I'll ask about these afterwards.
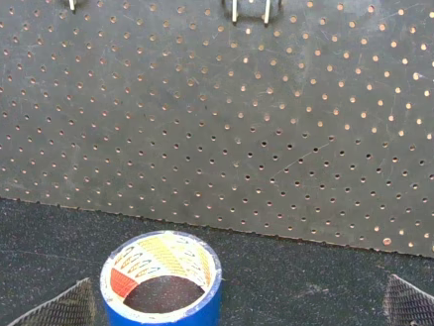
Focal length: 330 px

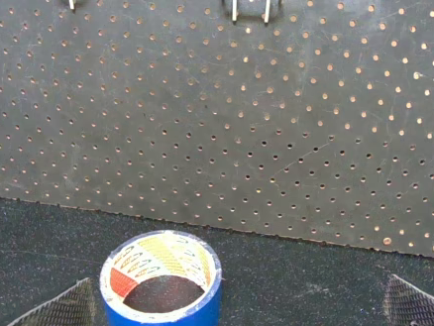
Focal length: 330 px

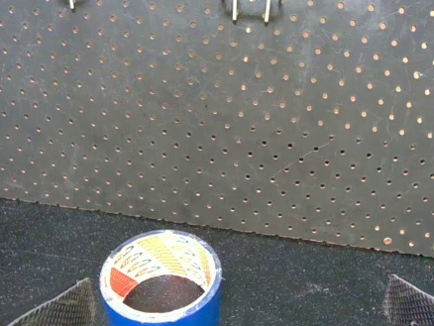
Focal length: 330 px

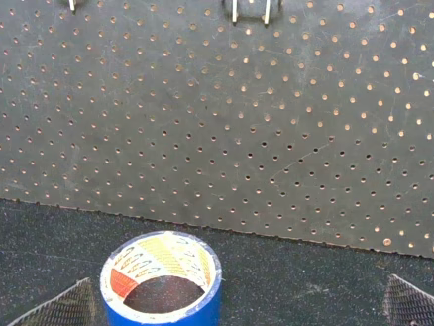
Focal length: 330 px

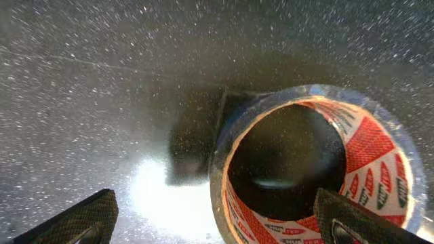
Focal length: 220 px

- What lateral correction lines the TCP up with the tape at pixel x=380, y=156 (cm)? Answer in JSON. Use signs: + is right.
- {"right_cm": 7.6}
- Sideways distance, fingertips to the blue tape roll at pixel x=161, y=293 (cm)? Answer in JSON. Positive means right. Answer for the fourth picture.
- {"right_cm": -7.3}
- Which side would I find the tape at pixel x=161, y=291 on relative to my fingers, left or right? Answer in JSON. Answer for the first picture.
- {"answer": "left"}
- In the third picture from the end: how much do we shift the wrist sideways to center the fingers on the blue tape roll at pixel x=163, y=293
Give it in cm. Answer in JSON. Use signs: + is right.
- {"right_cm": -7.1}
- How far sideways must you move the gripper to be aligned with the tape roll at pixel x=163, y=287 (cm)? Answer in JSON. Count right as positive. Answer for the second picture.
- {"right_cm": -7.3}
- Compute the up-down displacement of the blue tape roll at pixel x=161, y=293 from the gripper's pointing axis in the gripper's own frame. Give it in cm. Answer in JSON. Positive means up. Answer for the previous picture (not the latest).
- {"up_cm": -15.2}
